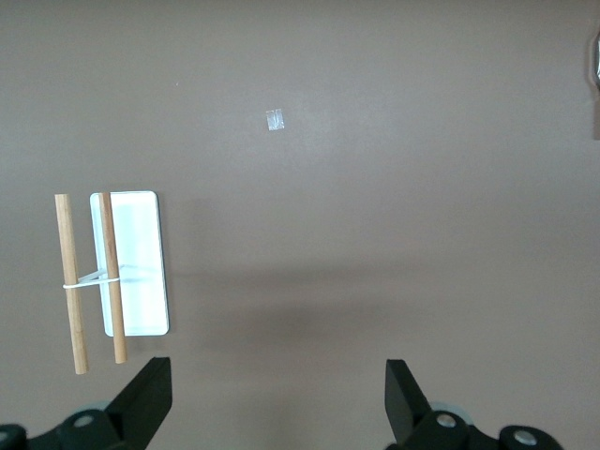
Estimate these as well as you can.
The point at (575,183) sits 57.3 centimeters from the camera.
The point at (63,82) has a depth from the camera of 56.4 centimeters.
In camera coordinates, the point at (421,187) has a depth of 57.7 centimeters.
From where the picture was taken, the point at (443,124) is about 56.4 centimeters away.
